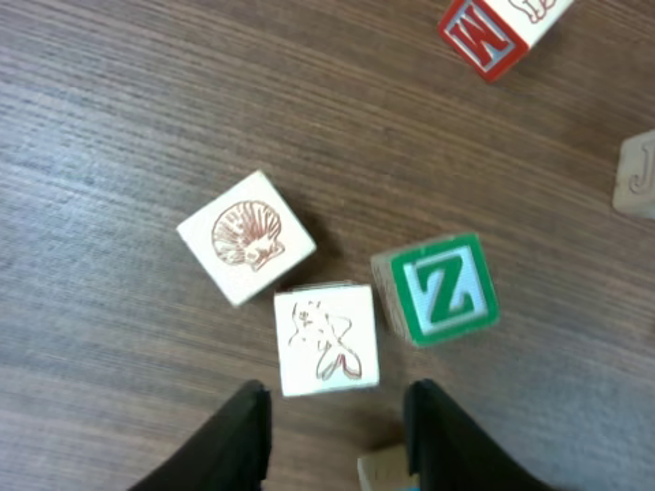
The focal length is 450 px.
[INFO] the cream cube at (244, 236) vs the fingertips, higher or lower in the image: Higher.
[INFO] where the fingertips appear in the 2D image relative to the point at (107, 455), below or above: Above.
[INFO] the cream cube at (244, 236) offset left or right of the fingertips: 2.9 cm left.
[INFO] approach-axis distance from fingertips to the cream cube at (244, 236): 4.8 cm.
